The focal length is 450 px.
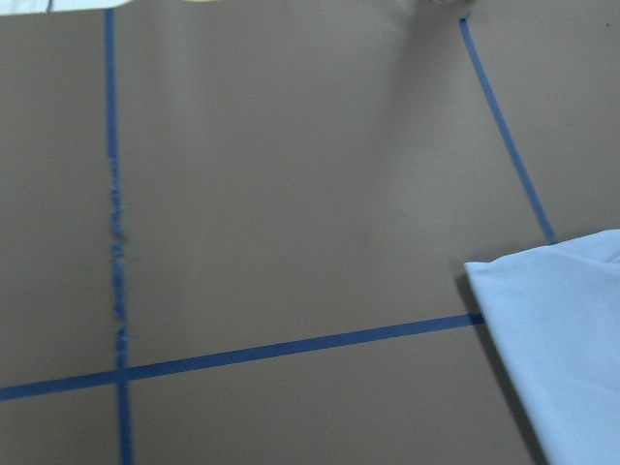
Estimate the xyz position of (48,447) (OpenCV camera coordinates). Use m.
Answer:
(-0.192, 0.156, 0.330)

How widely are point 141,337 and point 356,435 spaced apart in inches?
7.33

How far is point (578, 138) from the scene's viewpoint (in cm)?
47.1

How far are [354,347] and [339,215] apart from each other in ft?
0.40

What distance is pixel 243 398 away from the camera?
0.35 m

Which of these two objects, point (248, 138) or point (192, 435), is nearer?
point (192, 435)

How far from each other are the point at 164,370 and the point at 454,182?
31.3cm

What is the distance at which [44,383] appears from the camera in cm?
34.8

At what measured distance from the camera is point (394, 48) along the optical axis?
0.50 meters

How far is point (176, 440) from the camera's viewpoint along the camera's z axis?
33.8 centimetres

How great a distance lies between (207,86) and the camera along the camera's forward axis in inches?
18.35

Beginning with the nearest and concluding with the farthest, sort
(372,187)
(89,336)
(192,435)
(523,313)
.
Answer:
(192,435), (89,336), (523,313), (372,187)

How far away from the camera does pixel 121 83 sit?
46.1 cm

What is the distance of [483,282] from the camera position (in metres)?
0.40

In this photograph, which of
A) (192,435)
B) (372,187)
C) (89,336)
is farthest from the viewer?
(372,187)

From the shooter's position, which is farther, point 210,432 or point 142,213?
point 142,213

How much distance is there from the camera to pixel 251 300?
38.1 centimetres

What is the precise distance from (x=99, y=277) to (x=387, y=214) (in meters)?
0.26

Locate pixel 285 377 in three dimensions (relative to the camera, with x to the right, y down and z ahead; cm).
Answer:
(-2.0, 11.3, 35.8)

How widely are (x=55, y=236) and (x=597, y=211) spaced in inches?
19.88

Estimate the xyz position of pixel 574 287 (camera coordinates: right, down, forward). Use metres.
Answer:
(0.238, 0.047, 0.404)

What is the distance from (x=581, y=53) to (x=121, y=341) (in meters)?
0.57

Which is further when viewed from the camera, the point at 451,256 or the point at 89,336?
the point at 451,256
